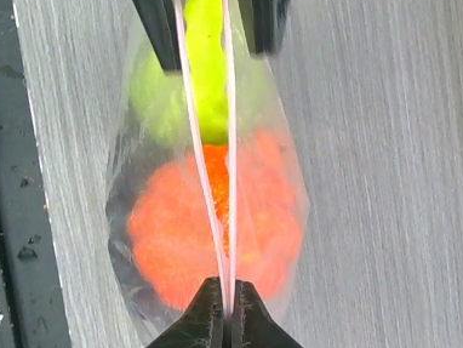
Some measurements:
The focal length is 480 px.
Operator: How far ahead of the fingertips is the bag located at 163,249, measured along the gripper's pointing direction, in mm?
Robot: 50
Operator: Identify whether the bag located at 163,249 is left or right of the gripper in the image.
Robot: left
